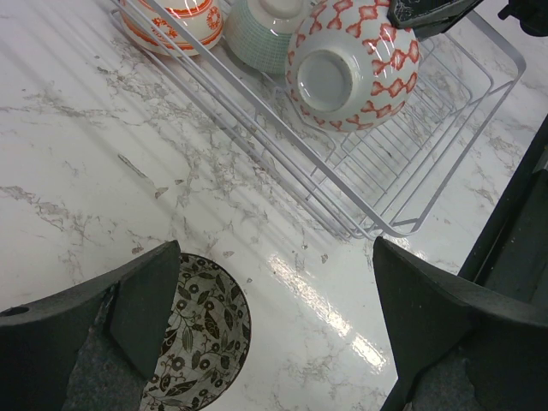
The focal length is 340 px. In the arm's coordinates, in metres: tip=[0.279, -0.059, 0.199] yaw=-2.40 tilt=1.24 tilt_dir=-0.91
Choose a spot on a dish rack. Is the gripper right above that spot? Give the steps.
Dish rack: pixel (370, 183)
Where the gripper would land: (237, 285)
Gap right in the picture ≈ 0.165 m
Gap up in the picture ≈ 0.135 m
Picture right, in the arm's axes = (cos(yaw), sin(yaw)) = (cos(-2.40), sin(-2.40)) = (-0.737, -0.675)
Picture up, in the arm's axes = (-sin(yaw), cos(yaw)) = (0.675, -0.737)
Move = gap right × picture right + gap up × picture up = 0.165 × (-0.737, -0.675) + 0.135 × (0.675, -0.737) = (-0.030, -0.211) m
New position = tip + move = (0.279, -0.059) + (-0.030, -0.211) = (0.249, -0.270) m
Distance to move = √((-0.030)² + (-0.211)²) = 0.213 m
Lined up (within 0.02 m)? 0.213 ≥ 0.02, so no
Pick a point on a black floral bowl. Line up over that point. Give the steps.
Black floral bowl: pixel (204, 351)
Where the gripper would land: (237, 285)
Gap right in the picture ≈ -0.022 m
Gap up in the picture ≈ -0.052 m
Picture right, in the arm's axes = (cos(yaw), sin(yaw)) = (cos(-2.40), sin(-2.40)) = (-0.737, -0.675)
Picture up, in the arm's axes = (-sin(yaw), cos(yaw)) = (0.675, -0.737)
Move = gap right × picture right + gap up × picture up = -0.022 × (-0.737, -0.675) + (-0.052) × (0.675, -0.737) = (-0.019, 0.053) m
New position = tip + move = (0.279, -0.059) + (-0.019, 0.053) = (0.260, -0.006) m
Distance to move = √((-0.019)² + 0.053²) = 0.056 m
Lined up before the move (within 0.02 m)? 0.056 ≥ 0.02, so no
